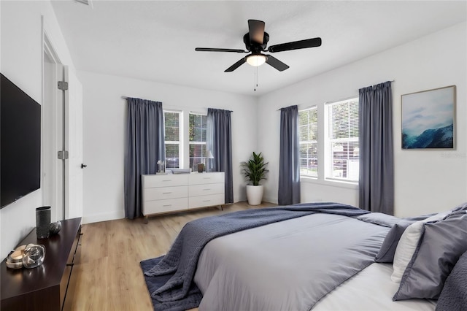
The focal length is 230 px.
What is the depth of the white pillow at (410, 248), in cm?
112.5
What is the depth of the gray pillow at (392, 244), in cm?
128.0
